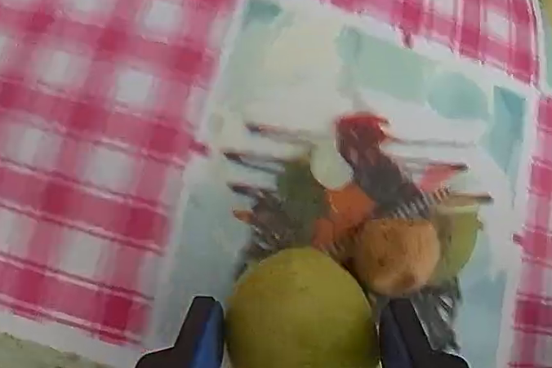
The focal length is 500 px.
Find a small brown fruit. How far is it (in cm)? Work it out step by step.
Position in the image: (396, 254)
Endpoints: (349, 257), (440, 257)
Size in the image = 440 - 349 = 91 px
Real size ~ 2.7 cm
Depth = focal length * real size / size in the image = 500 * 2.7 / 91 = 14.8 cm
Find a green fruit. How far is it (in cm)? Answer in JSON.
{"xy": [304, 348], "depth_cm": 10.6}
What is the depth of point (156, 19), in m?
0.153
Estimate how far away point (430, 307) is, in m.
0.157
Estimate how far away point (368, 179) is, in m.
0.162
